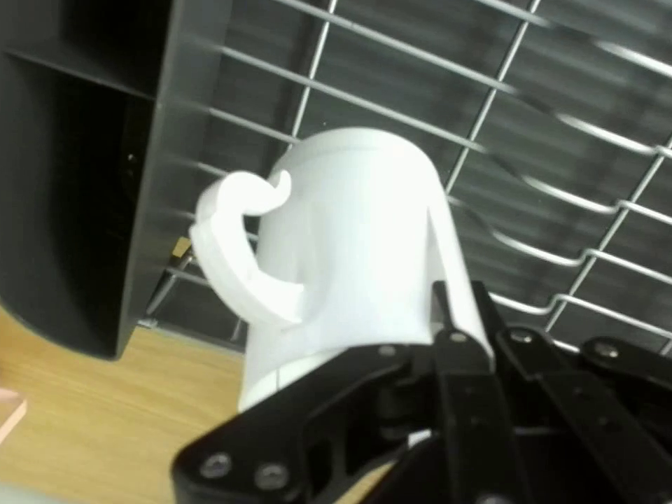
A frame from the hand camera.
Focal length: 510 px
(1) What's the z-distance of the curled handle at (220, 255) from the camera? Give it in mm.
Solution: 129 mm
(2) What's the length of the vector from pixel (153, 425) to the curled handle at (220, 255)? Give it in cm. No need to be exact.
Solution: 37 cm
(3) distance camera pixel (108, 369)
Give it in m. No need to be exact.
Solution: 0.42 m
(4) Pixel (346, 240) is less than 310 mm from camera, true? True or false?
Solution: True
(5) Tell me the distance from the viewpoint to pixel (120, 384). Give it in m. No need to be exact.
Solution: 0.42 m
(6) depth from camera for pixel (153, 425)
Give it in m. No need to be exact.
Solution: 0.45 m
